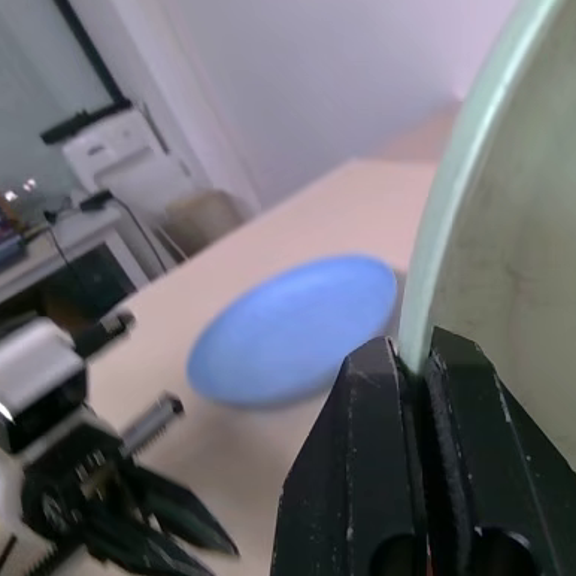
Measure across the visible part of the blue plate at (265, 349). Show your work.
Physical span ≈ 18.5 cm
Opposite edges: (192, 386), (396, 284)
Span in the image = √((396 - 192)² + (386 - 284)²) = 228 px
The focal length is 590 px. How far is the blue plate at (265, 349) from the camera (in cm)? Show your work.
Depth = focal length · physical span / span in the image = 590 · 18.5 / 228 = 47.9 cm
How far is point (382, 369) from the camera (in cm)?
7.7
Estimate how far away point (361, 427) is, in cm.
6.9
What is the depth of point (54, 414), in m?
0.259
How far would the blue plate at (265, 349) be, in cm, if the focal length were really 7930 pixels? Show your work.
Depth = focal length · physical span / span in the image = 7930 · 18.5 / 228 = 643.4 cm
